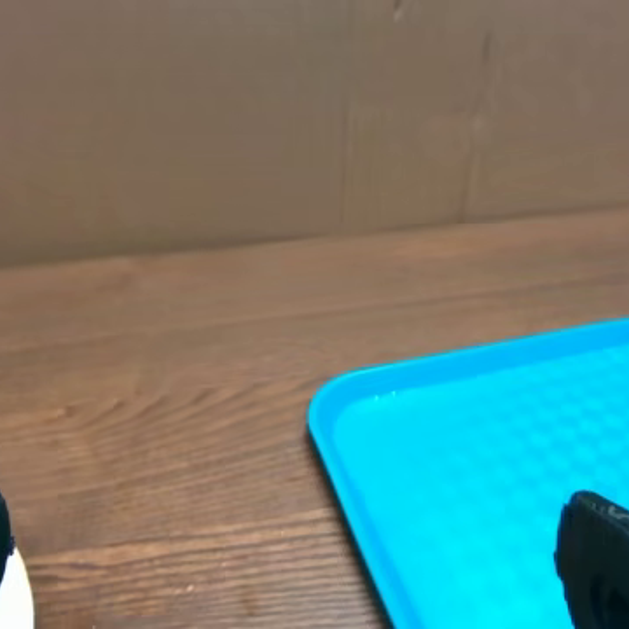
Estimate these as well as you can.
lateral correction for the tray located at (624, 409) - right
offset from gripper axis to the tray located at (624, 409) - right: 217mm; down: 139mm
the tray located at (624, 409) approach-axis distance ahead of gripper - 226mm
